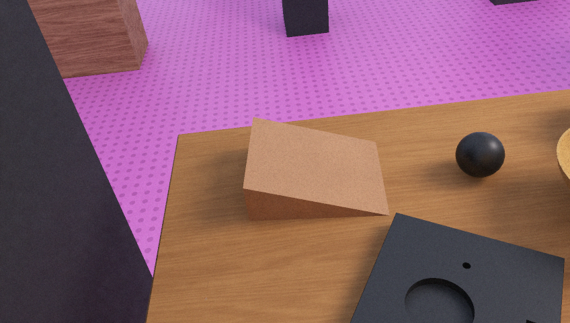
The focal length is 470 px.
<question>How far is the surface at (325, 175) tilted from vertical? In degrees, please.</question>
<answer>Approx. 72 degrees.</answer>
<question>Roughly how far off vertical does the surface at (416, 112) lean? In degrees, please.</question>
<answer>Approx. 90 degrees.</answer>
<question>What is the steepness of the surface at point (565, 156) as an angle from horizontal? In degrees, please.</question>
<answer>Approx. 59 degrees.</answer>
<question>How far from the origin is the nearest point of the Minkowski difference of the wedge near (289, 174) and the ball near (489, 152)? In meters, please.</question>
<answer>Approx. 0.070 m.</answer>
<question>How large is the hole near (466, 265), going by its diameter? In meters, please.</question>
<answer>Approx. 0.006 m.</answer>
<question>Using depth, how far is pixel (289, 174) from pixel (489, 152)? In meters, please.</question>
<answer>Approx. 0.179 m.</answer>
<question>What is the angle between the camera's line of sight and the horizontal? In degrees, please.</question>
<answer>Approx. 40 degrees.</answer>
